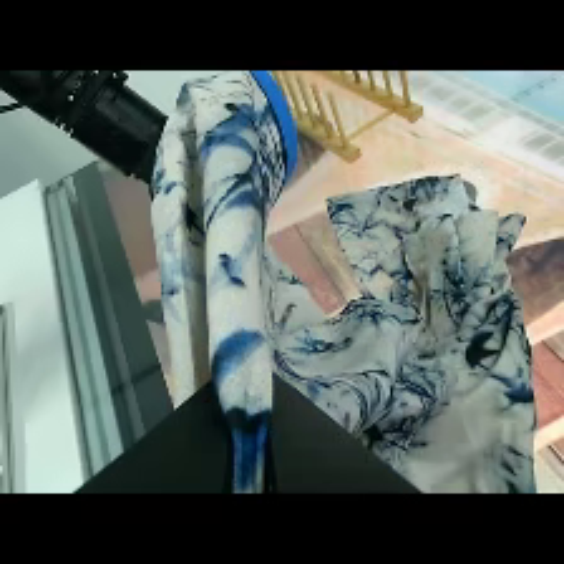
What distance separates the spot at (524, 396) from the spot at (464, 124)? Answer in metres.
Somewhere around 0.416 m.
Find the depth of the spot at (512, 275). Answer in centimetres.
The camera is 54.9 cm from the spot at (512, 275).
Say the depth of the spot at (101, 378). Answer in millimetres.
675 mm or so.
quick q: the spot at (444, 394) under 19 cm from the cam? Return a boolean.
False
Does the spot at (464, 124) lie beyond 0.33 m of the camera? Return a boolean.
True
